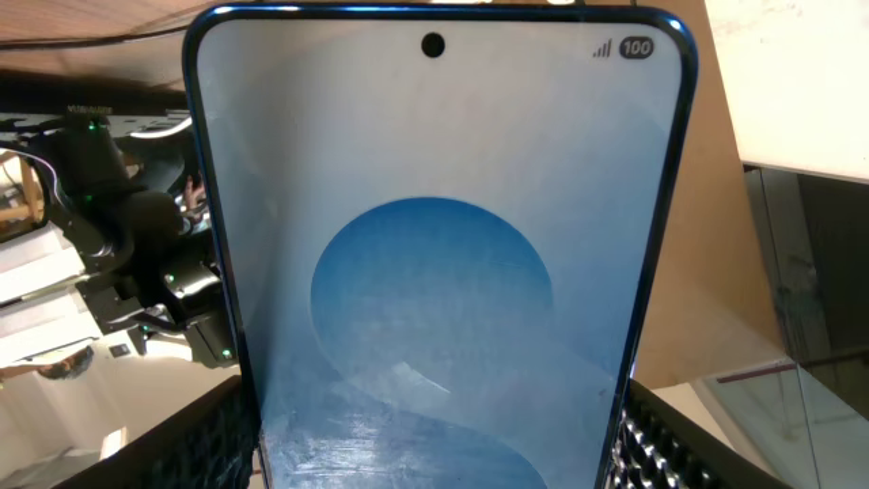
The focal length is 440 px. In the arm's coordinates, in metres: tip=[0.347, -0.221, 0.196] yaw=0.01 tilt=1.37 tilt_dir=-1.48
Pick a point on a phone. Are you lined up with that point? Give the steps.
Phone: pixel (441, 141)
Going straight down, the gripper lands at: (432, 400)
Offset right in the image ≈ 0.020 m
Offset up in the image ≈ 0.012 m
Image right, in the arm's axes = (cos(yaw), sin(yaw)) = (cos(0.01), sin(0.01)) = (1.000, 0.010)
Image up, in the arm's axes = (-sin(yaw), cos(yaw)) = (-0.010, 1.000)
Move = offset right · image right + offset up · image up = 0.020 · (1.000, 0.010) + 0.012 · (-0.010, 1.000) = (0.020, 0.012) m
Target = tip + move = (0.347, -0.221) + (0.020, 0.012) = (0.367, -0.209) m
Distance to move = √(0.020² + 0.012²) = 0.023 m
Lined up (within 0.02 m)? 0.023 ≥ 0.02, so no
